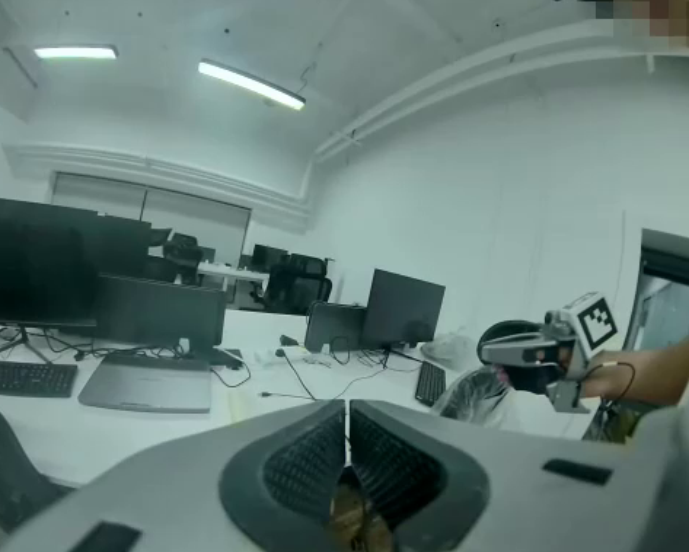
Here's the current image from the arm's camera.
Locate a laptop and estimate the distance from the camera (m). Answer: (149, 383), 0.46 metres
